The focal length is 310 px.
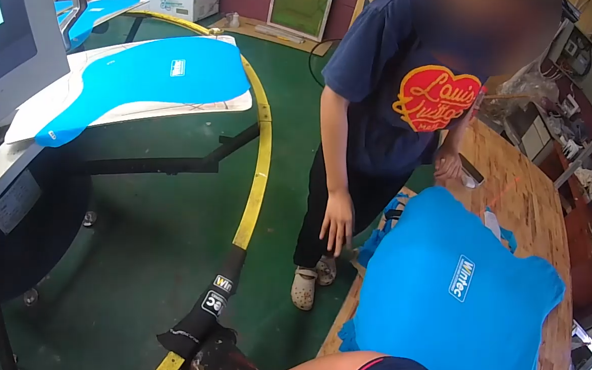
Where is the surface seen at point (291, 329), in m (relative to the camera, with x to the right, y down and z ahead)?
(-0.007, 0.662, 1.322)

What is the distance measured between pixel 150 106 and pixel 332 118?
20.45 inches

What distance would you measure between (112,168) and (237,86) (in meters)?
0.62

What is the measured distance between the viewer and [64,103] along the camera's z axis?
82.4cm

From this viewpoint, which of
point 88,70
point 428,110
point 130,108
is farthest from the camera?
point 88,70

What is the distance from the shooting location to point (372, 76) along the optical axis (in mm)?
642

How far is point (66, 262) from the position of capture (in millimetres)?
1198

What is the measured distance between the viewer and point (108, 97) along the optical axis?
0.87 metres

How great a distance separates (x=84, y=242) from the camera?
50.88 inches

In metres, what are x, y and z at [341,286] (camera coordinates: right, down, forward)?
(0.237, 0.494, 1.468)

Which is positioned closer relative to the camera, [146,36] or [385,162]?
[385,162]

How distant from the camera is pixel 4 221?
0.77 m

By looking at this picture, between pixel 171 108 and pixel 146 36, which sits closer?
pixel 171 108

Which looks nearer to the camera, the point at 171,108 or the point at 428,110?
the point at 428,110

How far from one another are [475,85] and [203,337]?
89.2 centimetres

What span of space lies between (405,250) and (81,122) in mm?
970

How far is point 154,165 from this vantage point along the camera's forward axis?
119.5 centimetres

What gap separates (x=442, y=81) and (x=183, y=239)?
1.31 meters

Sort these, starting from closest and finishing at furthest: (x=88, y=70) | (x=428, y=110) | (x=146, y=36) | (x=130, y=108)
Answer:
(x=428, y=110), (x=130, y=108), (x=88, y=70), (x=146, y=36)

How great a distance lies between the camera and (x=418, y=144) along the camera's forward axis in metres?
0.81

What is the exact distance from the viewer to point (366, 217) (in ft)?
3.57

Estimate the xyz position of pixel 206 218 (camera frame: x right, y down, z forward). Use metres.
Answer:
(-0.450, 0.162, 1.513)

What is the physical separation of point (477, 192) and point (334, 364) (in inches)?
34.79
